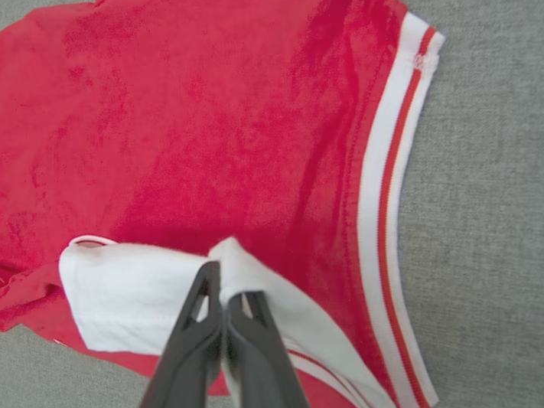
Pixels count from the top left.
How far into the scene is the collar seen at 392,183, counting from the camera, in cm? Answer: 15.8 centimeters, roughly.
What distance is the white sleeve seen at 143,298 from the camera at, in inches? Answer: I'd say 5.1 inches.
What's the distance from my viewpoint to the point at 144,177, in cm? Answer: That's 19.5 centimeters.
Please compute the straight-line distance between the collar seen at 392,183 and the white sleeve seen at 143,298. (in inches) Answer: Around 4.2 inches.
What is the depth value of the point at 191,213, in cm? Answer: Close to 18.4 centimeters.
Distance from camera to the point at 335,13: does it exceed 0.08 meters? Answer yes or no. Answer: Yes.
